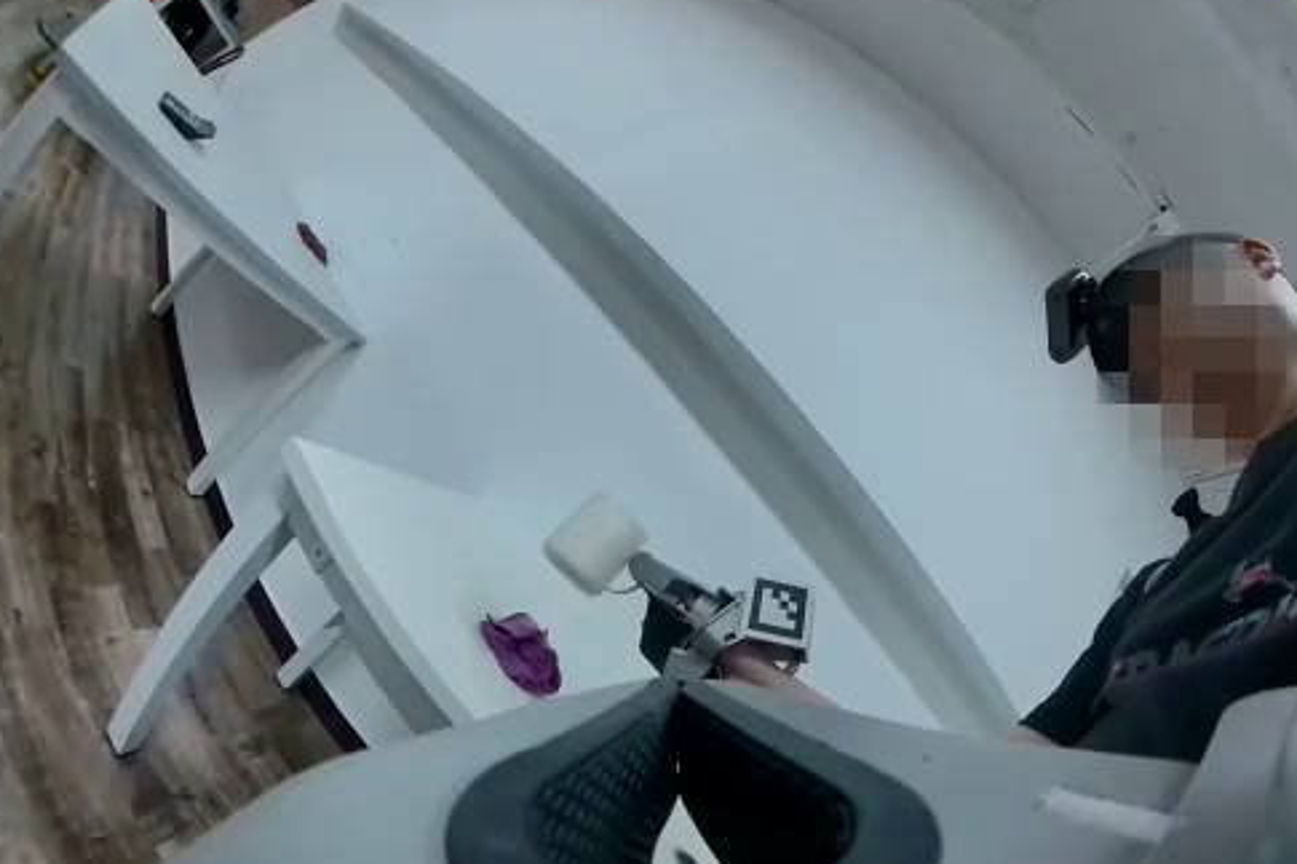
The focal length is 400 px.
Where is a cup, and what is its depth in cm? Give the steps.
Position in the image: (595, 538)
Opposite edges: (566, 577), (626, 516)
Apparent span = sqrt((626 - 566)^2 + (577 - 516)^2) = 86 px
Real span ≈ 9.0 cm
Distance = focal length * real span / apparent span = 400 * 9.0 / 86 = 41.9 cm
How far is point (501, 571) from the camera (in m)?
0.748
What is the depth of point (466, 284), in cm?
101.0
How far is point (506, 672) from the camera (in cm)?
45.7
